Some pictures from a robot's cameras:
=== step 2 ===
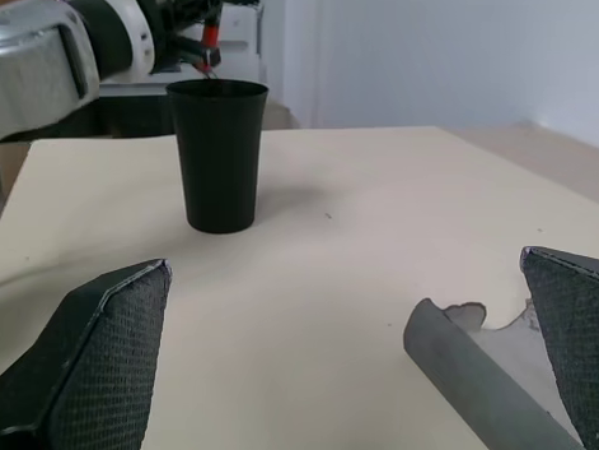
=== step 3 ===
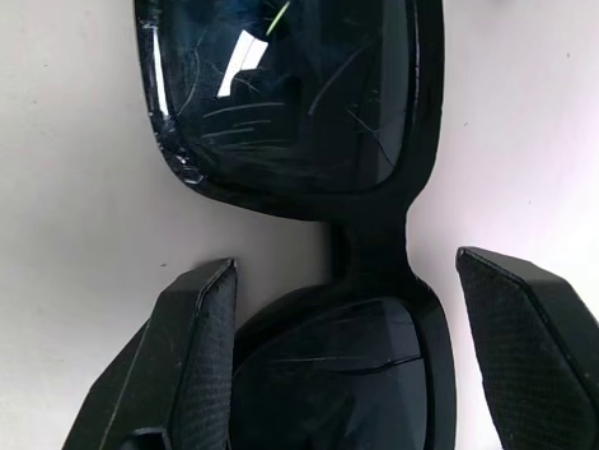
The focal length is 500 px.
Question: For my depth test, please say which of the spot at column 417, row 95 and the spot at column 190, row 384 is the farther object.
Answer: The spot at column 417, row 95

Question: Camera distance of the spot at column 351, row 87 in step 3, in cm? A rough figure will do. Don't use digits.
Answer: Nine centimetres

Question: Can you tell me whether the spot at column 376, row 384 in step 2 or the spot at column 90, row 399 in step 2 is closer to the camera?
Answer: The spot at column 90, row 399 in step 2

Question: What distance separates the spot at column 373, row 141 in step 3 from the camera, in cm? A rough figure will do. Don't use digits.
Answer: Ten centimetres

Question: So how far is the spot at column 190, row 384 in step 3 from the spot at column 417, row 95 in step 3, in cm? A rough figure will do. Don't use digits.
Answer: Seven centimetres

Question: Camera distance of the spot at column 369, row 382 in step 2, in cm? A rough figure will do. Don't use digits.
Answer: Twenty-six centimetres

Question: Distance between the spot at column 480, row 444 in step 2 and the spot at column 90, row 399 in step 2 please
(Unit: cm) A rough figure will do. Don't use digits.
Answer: Twenty-one centimetres

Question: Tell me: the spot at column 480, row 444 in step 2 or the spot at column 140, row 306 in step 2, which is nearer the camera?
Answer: The spot at column 140, row 306 in step 2

